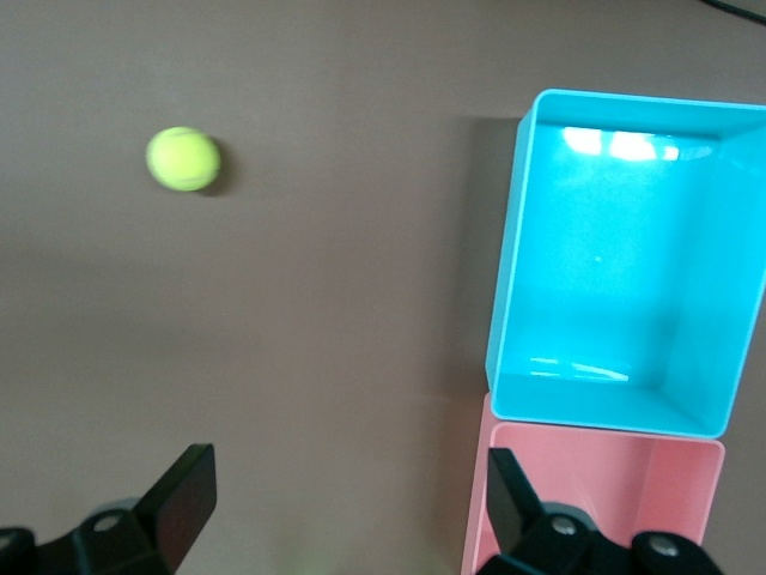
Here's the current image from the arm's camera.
[request] With an aperture of 100 mm, is the gripper wide enough for the yellow-green tennis ball?
[reply] Yep.
[request] Toward the blue bin at <628, 294>: must the yellow-green tennis ball shift left or right in the frame?
[reply] right
[request] To put the blue bin at <628, 294> at the yellow-green tennis ball, which way in the frame must it move? Answer with up or down.
[reply] up
